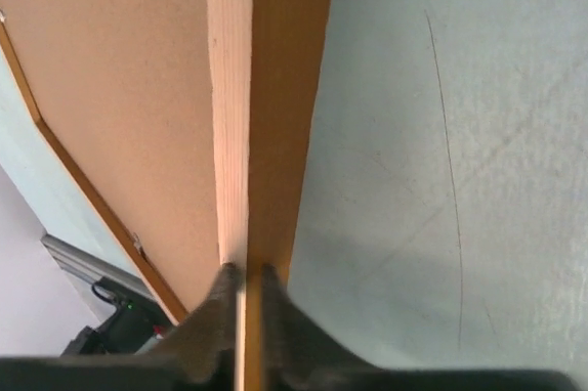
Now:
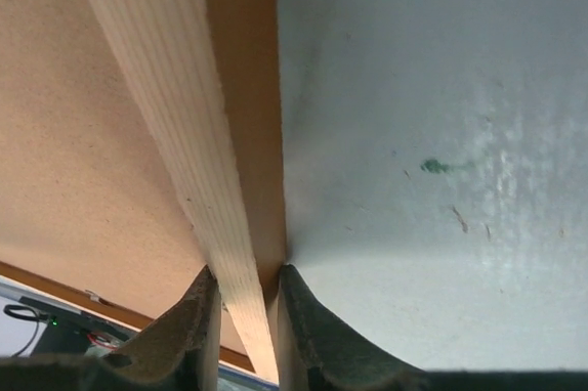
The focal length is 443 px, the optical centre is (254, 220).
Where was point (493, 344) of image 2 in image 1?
out of view
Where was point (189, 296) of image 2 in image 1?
on the gripper
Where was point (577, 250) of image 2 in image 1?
out of view
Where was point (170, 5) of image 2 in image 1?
out of view
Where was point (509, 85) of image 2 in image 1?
out of view
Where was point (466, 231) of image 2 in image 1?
out of view
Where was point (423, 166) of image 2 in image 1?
out of view
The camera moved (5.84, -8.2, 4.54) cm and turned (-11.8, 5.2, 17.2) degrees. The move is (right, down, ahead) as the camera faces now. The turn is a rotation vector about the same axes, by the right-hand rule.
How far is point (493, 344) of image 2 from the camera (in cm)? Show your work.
Match in image 1: out of view, so can't triangulate
Estimated depth: about 14.7 cm
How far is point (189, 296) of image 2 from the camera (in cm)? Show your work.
Match in image 1: it moves with the camera, so can't triangulate
Estimated depth: about 11.0 cm
